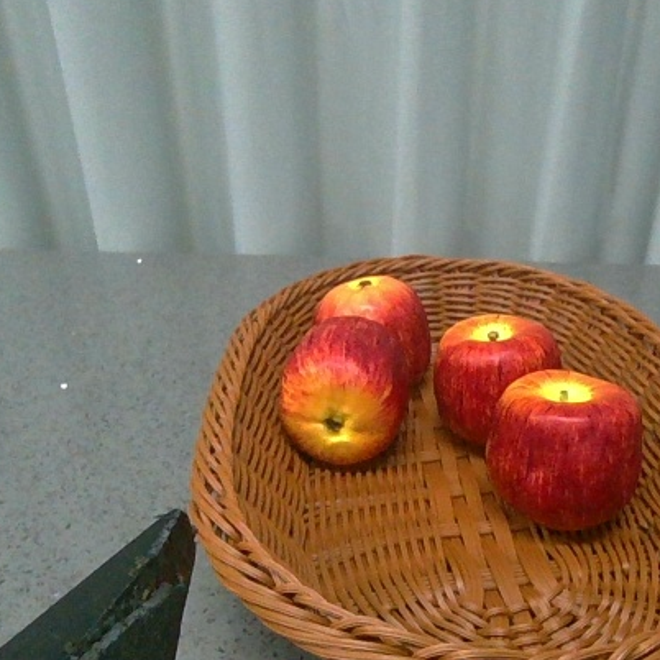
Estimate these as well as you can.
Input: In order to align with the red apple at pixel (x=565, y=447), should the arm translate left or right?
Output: The answer is right.
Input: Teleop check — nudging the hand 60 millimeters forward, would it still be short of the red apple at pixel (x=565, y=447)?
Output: yes
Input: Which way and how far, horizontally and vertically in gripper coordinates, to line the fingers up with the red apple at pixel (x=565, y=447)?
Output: Shift 61 millimeters to the right and 90 millimeters down.
